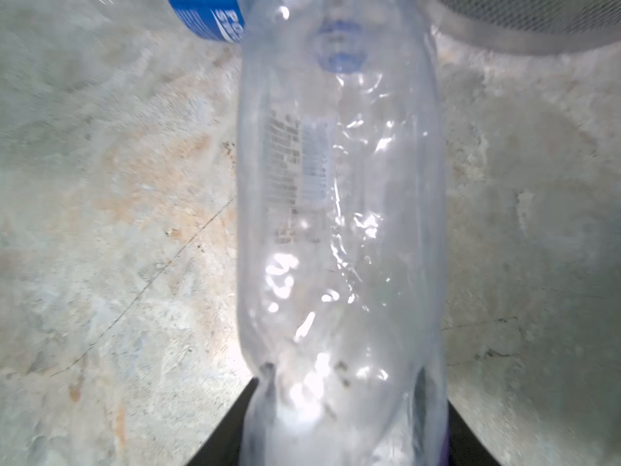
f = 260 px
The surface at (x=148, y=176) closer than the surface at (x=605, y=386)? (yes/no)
no
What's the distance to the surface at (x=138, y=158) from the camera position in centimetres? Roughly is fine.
around 21 centimetres
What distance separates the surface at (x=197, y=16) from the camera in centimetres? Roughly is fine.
around 16 centimetres
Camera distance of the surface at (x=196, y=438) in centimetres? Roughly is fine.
around 17 centimetres
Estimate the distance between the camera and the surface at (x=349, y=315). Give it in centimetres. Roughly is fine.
around 15 centimetres
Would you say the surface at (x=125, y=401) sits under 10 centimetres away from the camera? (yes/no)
no
